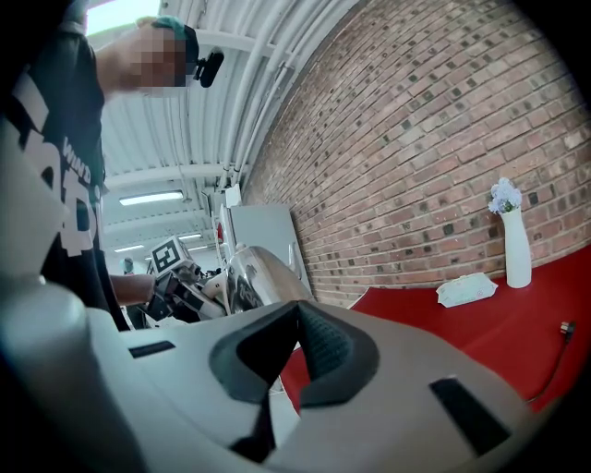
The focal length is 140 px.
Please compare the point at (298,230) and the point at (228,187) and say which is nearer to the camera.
point at (298,230)
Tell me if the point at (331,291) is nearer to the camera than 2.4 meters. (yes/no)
Yes
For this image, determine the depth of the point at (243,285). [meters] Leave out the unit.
0.213
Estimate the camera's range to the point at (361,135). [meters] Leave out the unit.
0.613
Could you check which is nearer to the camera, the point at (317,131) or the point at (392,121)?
point at (392,121)
